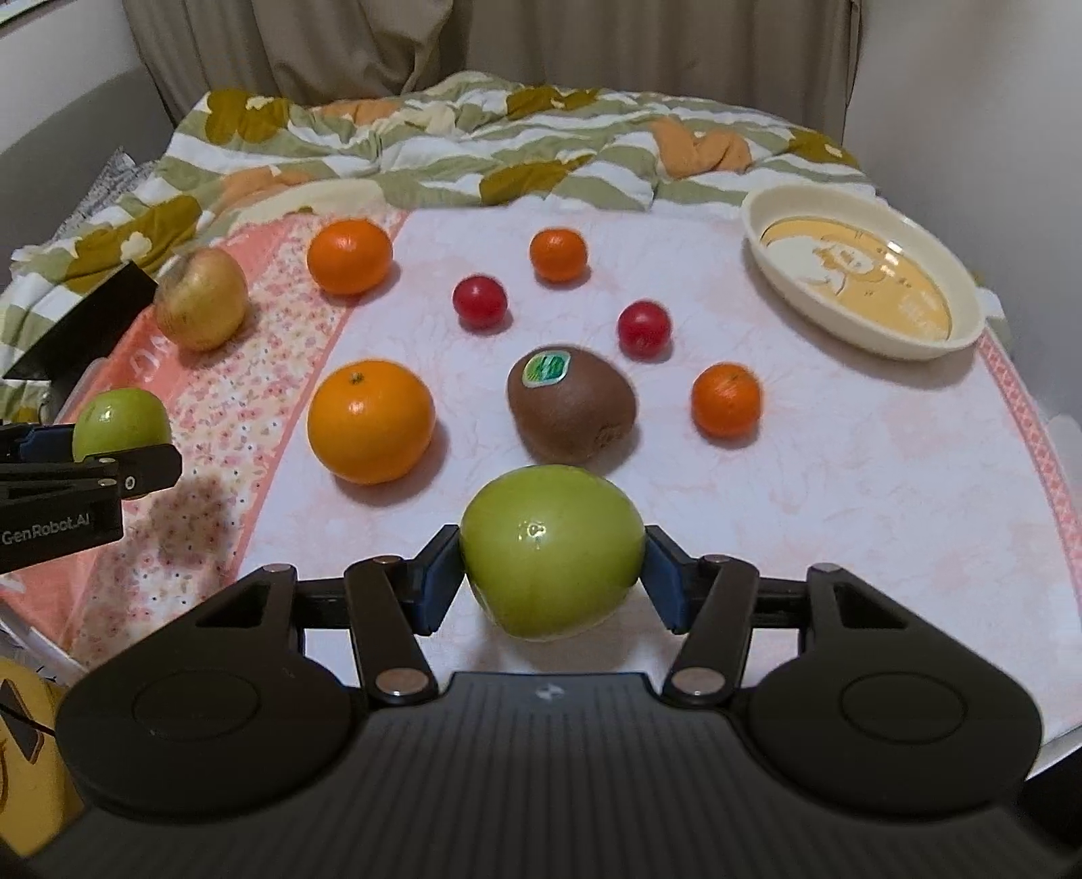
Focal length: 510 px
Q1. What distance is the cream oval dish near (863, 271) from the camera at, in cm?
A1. Approximately 32.2 centimeters.

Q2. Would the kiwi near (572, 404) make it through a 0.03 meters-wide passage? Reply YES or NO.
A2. NO

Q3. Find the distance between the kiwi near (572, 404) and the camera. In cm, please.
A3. The kiwi near (572, 404) sits about 20.9 centimeters away.

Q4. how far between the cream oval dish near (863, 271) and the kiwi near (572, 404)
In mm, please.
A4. It comes to 278 millimeters.

